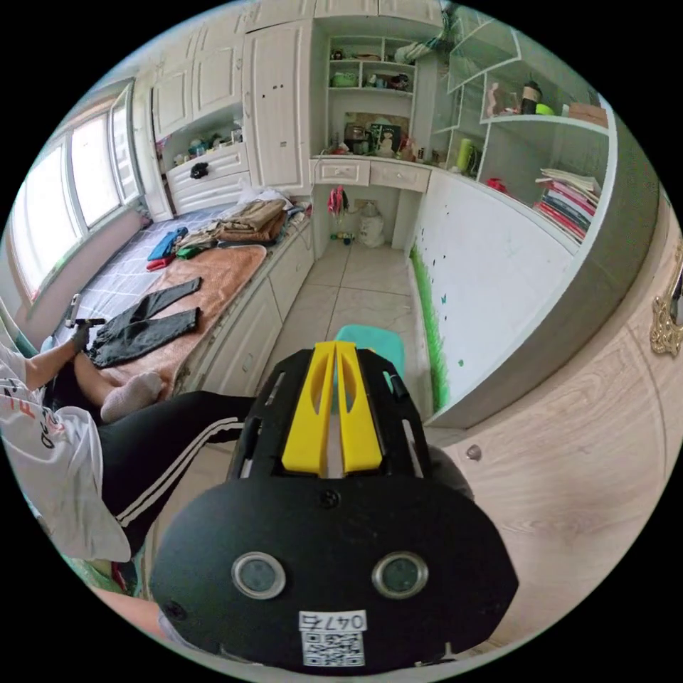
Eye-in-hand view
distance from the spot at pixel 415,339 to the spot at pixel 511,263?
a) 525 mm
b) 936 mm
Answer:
b
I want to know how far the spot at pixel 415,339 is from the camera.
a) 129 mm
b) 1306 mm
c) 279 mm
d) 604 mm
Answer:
b
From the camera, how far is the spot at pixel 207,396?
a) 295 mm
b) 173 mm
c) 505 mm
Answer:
c
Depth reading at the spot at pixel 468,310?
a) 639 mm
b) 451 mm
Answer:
a
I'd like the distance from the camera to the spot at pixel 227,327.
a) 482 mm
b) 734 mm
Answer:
b
